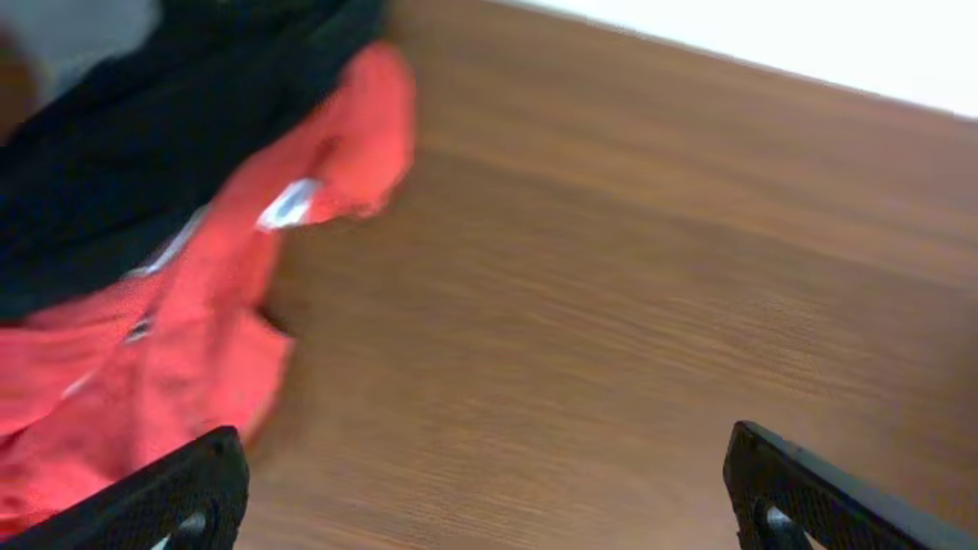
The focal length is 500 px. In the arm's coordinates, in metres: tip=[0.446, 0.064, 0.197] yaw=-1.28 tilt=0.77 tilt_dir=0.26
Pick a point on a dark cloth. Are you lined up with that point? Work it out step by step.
Dark cloth: pixel (119, 159)
Spot straight below the gripper: (477, 442)
Gap right in the picture: about -0.213 m
Gap up in the picture: about 0.156 m
Picture right, in the arm's axes = (cos(yaw), sin(yaw)) = (cos(-1.28), sin(-1.28)) = (0.287, -0.958)
Picture up, in the arm's axes = (-sin(yaw), cos(yaw)) = (0.958, 0.287)
Move = gap right * picture right + gap up * picture up = -0.213 * (0.287, -0.958) + 0.156 * (0.958, 0.287) = (0.088, 0.249) m
New position = tip + move = (0.446, 0.064) + (0.088, 0.249) = (0.534, 0.313) m
Distance to move = sqrt(0.088^2 + 0.249^2) = 0.264 m
Lined up (within 0.02 m)? 0.264 >= 0.02, so no
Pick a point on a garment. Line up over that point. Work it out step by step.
Garment: pixel (141, 365)
Spot straight below the gripper: (477, 442)
Gap right in the picture: about -0.166 m
Gap up in the picture: about 0.034 m
Picture right, in the arm's axes = (cos(yaw), sin(yaw)) = (cos(-1.28), sin(-1.28)) = (0.287, -0.958)
Picture up, in the arm's axes = (-sin(yaw), cos(yaw)) = (0.958, 0.287)
Move = gap right * picture right + gap up * picture up = -0.166 * (0.287, -0.958) + 0.034 * (0.958, 0.287) = (-0.015, 0.169) m
New position = tip + move = (0.446, 0.064) + (-0.015, 0.169) = (0.431, 0.233) m
Distance to move = sqrt((-0.015)^2 + 0.169^2) = 0.170 m
Lined up to begin with (within 0.02 m)? 0.170 >= 0.02, so no
